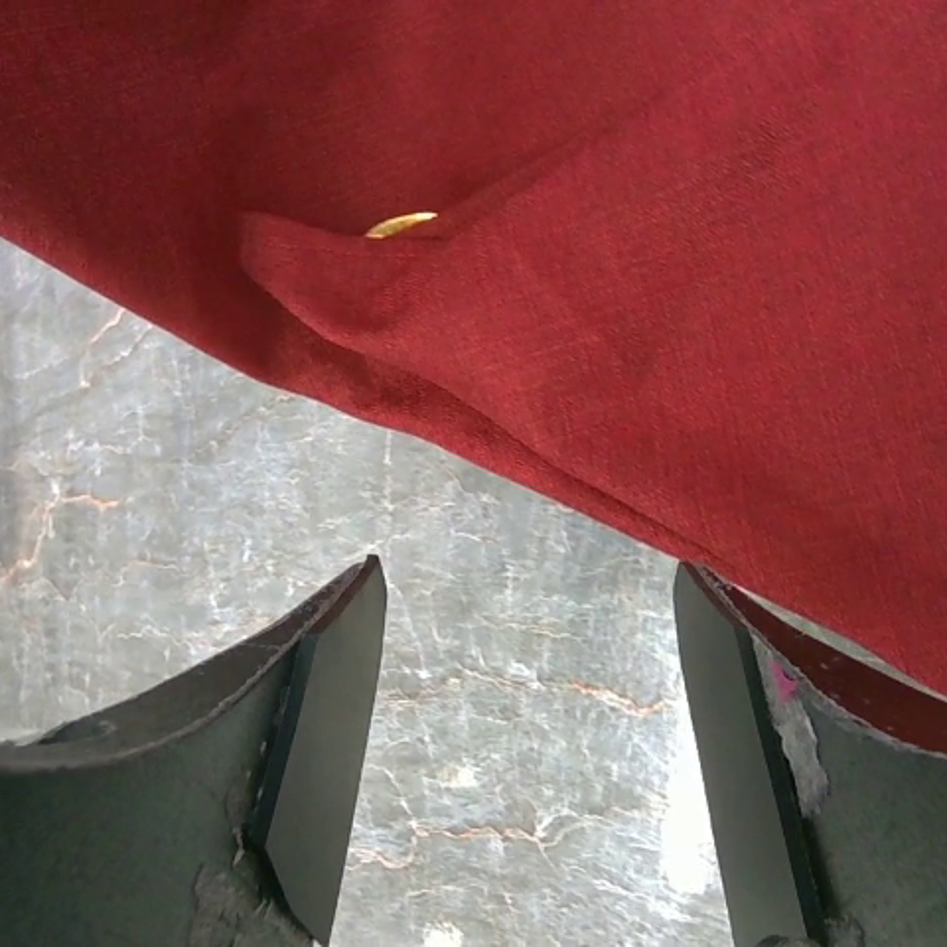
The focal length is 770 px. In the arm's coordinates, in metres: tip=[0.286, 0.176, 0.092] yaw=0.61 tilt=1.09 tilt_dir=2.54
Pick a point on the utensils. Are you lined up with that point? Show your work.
Utensils: pixel (401, 225)
Where the gripper would land if lowered vertically: (691, 576)
Offset right in the image ≈ -0.086 m
Offset up in the image ≈ 0.115 m
Image right, in the arm's axes = (cos(yaw), sin(yaw)) = (cos(0.61), sin(0.61)) = (0.820, 0.573)
Image up, in the arm's axes = (-sin(yaw), cos(yaw)) = (-0.573, 0.820)
Move = offset right · image right + offset up · image up = -0.086 · (0.820, 0.573) + 0.115 · (-0.573, 0.820) = (-0.136, 0.045) m
Goal = tip + move = (0.286, 0.176) + (-0.136, 0.045) = (0.150, 0.221) m
Length of the move = √((-0.136)² + 0.045²) = 0.143 m
Lined up (within 0.02 m)? 0.143 ≥ 0.02, so no
